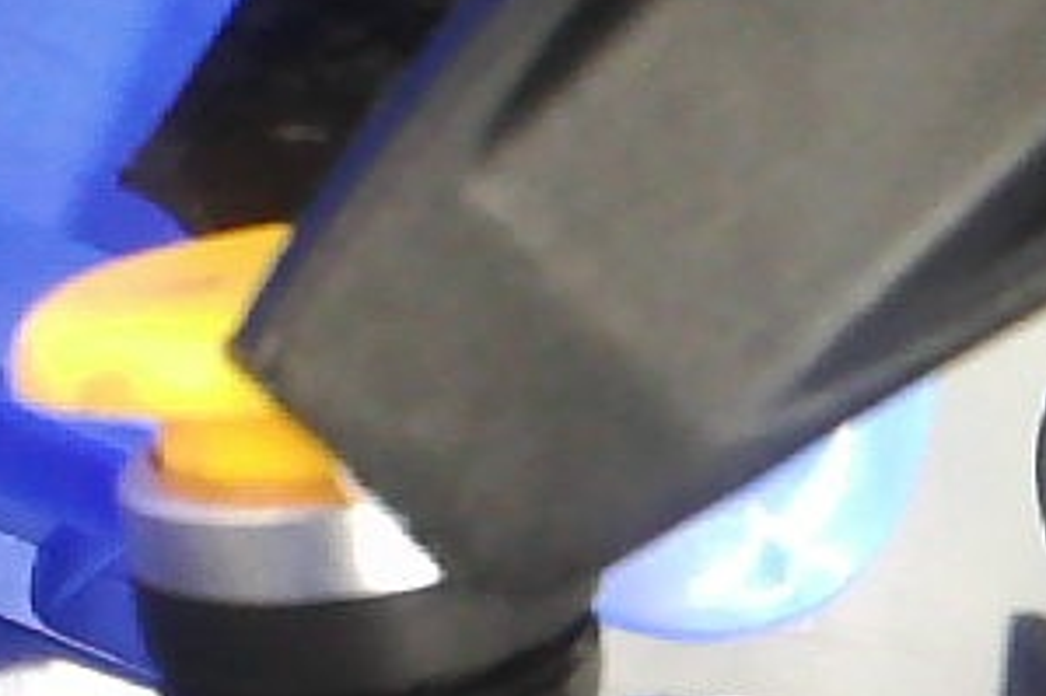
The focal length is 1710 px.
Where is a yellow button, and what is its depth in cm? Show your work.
Pixel: (127, 341)
Endpoints: (139, 255), (193, 494)
Size in the image = sqrt((193 - 139)^2 + (494 - 255)^2) = 245 px
True size ≈ 1.6 cm
Distance = focal length * true size / size in the image = 1710 * 1.6 / 245 = 11.2 cm
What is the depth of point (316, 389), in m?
0.081
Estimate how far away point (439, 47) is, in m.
0.080
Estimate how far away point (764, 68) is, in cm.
7.9
